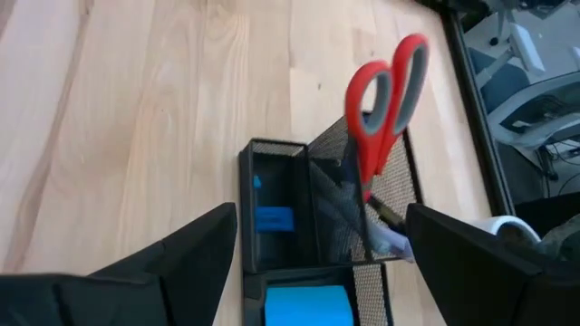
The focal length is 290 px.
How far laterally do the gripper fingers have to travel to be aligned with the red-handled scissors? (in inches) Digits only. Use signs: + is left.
-1.7
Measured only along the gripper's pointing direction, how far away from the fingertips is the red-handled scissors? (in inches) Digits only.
3.4
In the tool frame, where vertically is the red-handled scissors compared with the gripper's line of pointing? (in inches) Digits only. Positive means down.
-0.4
